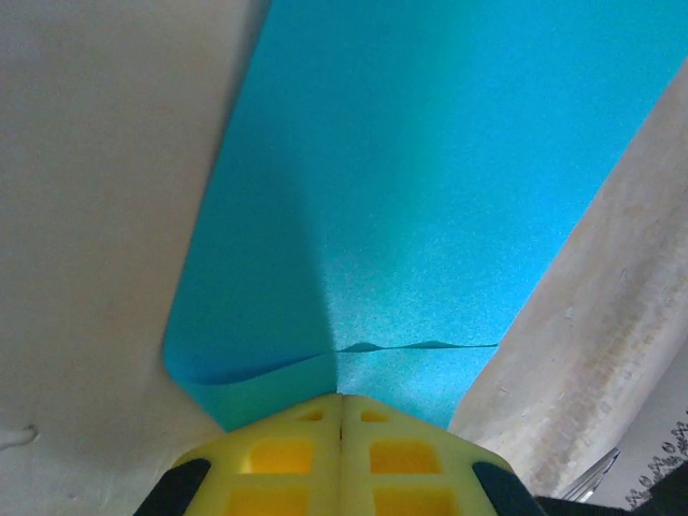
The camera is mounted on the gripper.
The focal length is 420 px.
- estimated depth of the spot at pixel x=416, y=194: 7.5 cm.
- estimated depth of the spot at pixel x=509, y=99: 7.9 cm.
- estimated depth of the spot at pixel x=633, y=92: 10.8 cm.
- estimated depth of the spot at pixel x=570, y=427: 28.8 cm.
